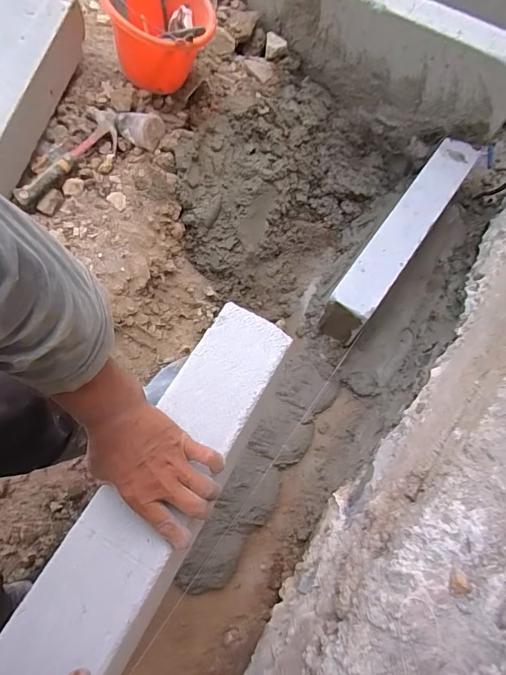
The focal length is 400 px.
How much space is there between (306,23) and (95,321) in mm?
1056

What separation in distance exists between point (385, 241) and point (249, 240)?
13.16 inches

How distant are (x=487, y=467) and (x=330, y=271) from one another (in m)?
0.677

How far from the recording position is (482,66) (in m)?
0.861

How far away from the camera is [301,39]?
3.399 ft

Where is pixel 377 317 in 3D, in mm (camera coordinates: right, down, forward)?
(335, -55, 1094)

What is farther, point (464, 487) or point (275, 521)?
point (275, 521)

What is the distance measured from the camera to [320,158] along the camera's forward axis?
3.566 ft

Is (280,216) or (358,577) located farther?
(280,216)

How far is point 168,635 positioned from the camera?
857mm

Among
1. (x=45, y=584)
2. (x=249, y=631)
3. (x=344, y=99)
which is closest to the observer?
(x=45, y=584)

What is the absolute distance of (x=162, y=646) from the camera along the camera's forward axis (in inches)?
33.61

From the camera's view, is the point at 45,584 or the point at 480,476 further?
the point at 480,476

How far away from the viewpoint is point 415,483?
617mm

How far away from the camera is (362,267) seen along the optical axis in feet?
2.924

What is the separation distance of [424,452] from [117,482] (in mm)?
479

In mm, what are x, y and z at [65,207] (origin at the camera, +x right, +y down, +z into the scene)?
(-407, -282, 877)

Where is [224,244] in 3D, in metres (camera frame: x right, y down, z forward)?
(-0.071, -0.231, 1.006)

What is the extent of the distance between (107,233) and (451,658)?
2.967 ft

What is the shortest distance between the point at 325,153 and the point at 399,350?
56.3 cm

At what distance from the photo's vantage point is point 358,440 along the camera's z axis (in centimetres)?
95.0

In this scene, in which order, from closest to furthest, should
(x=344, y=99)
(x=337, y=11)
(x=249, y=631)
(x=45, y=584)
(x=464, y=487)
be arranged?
(x=45, y=584) < (x=464, y=487) < (x=249, y=631) < (x=337, y=11) < (x=344, y=99)

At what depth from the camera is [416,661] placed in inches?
18.21
